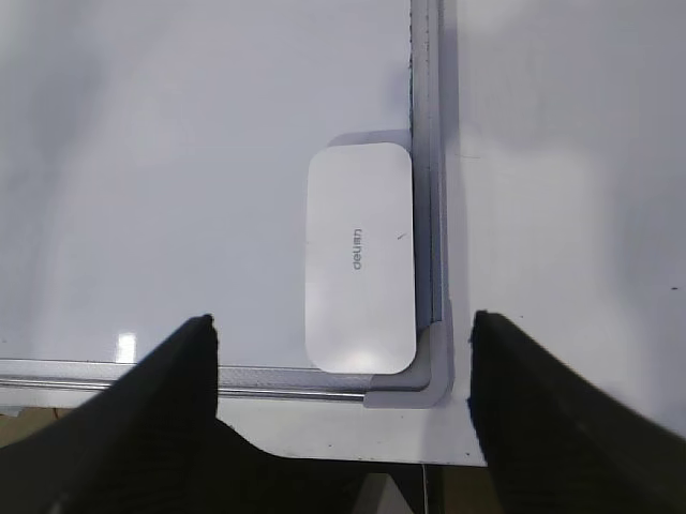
A straight line from the spot at pixel (382, 371) to the eraser @ (360, 257) would be 6.2 cm long.
In the comparison between the blackboard @ (161, 138) and the eraser @ (360, 257), the closer to the camera is the eraser.
As far as I can tell, the spot at pixel (552, 164) is 32.1 cm from the camera.
Between the spot at pixel (326, 268) and the spot at pixel (277, 59), the more distant from the lens is the spot at pixel (277, 59).
The z-distance from the camera to the spot at pixel (548, 284) is 30.9 cm.
